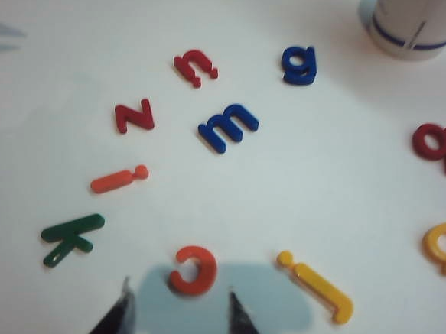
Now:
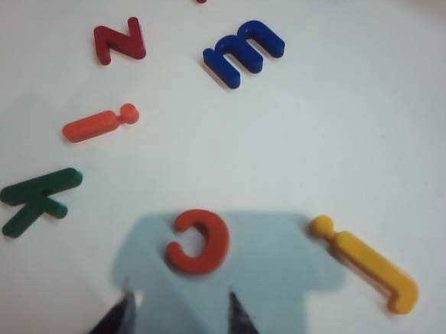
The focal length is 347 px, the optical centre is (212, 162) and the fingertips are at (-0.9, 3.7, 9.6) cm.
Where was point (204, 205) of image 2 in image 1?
[198, 242]
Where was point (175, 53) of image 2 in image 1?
[177, 126]
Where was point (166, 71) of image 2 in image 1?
[170, 139]
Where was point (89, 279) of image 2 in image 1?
[110, 299]
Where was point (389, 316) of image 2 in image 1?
[332, 326]
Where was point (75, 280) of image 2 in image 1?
[98, 299]
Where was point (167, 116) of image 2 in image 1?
[171, 174]
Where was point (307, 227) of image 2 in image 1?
[275, 259]
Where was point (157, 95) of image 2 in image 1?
[162, 158]
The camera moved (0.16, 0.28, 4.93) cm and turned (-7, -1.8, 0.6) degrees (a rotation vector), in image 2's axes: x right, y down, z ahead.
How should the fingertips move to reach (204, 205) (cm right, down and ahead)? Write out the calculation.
Match in image 1: (198, 242)
Lens distortion: small
With the camera's turn undone = (198, 242) rotated by (7, 1.8, -0.6) degrees = (210, 198)
Shift in y = 198 - 205 = -7 px, too small to triangulate
Depth by eye: about 13.8 cm
Right of the camera = (x - centre x) * depth / focal length = (204 - 212) * 13.8 / 347 = -0.3 cm
Down from the camera = (y - centre y) * depth / focal length = (205 - 162) * 13.8 / 347 = 1.7 cm
From the fingertips = (right, down, depth) - fingertips = (-0.3, 1.7, 13.8) - (-0.9, 3.7, 9.6) = (0.6, -2.0, 4.2) cm
If I closed now, would that point be between the fingertips? no
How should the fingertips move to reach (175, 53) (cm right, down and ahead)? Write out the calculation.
Match in image 1: (177, 126)
Lens distortion: small
With the camera's turn undone = (177, 126) rotated by (7, 1.8, -0.6) degrees = (187, 83)
Shift in y = 83 - 53 = 30 px
Pixels from centre = 83 - 162 = -79 px
Depth = (focal length * move down - pixels from centre * move ahead) / shift = (347 * 0.28 - (-79) * 4.93) / 30 = (97.16 - (-389.47)) / 30 = 486.63 / 30 = 16.2 cm
Right of the camera = (x - centre x) * depth / focal length = (175 - 212) * 16.2 / 347 = -1.7 cm
Down from the camera = (y - centre y) * depth / focal length = (53 - 162) * 16.2 / 347 = -5.1 cm
From the fingertips = (right, down, depth) - fingertips = (-1.7, -5.1, 16.2) - (-0.9, 3.7, 9.6) = (-0.8, -8.8, 6.6) cm
If I closed now, would that point be between the fingertips? no
